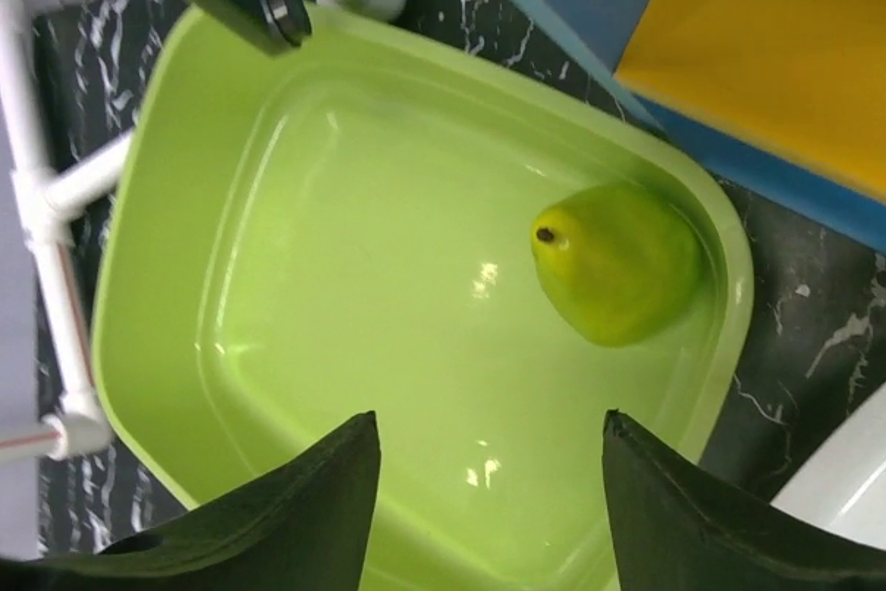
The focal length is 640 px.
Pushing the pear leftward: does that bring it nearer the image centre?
yes

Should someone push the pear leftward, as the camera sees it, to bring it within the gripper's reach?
yes

